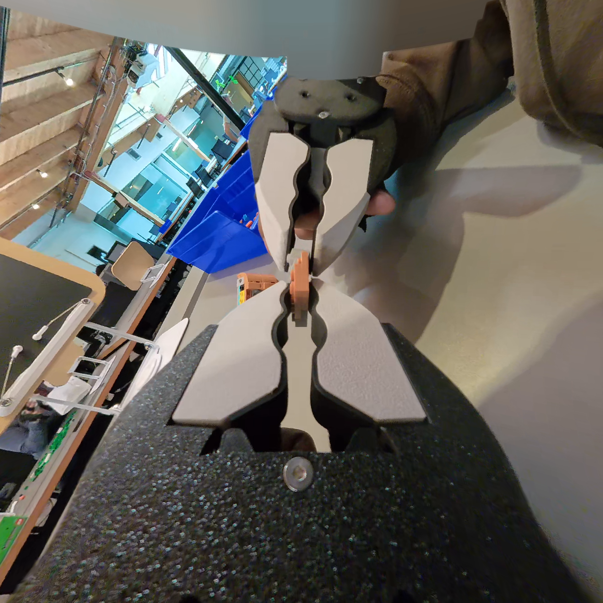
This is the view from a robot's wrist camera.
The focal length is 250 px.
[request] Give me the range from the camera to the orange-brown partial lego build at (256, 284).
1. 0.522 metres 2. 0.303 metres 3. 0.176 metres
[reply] 2
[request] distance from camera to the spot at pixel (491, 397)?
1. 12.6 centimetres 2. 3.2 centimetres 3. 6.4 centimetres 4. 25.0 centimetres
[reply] 1
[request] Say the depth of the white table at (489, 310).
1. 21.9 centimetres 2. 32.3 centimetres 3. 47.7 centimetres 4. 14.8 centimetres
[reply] 4
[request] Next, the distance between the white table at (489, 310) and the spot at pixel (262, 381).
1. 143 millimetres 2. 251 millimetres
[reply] 1
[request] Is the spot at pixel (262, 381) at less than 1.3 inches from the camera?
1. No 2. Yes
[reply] 1
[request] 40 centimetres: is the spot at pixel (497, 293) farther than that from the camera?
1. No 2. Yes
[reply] 1
